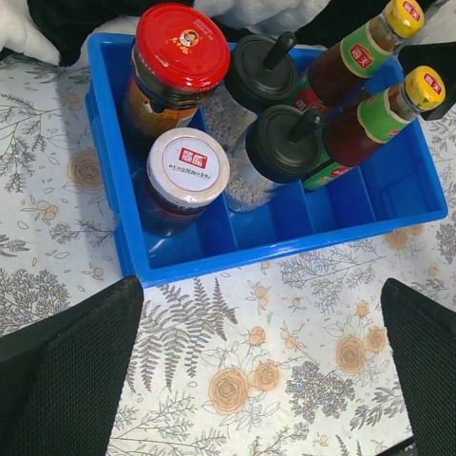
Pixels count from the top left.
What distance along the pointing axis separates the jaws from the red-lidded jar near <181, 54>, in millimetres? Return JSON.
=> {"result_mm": 187}
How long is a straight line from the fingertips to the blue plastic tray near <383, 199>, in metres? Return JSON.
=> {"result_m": 0.405}
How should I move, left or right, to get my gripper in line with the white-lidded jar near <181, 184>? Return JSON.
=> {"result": "left"}
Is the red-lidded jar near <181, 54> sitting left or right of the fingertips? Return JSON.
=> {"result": "left"}
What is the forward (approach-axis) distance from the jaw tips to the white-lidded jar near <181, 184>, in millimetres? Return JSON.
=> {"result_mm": 135}
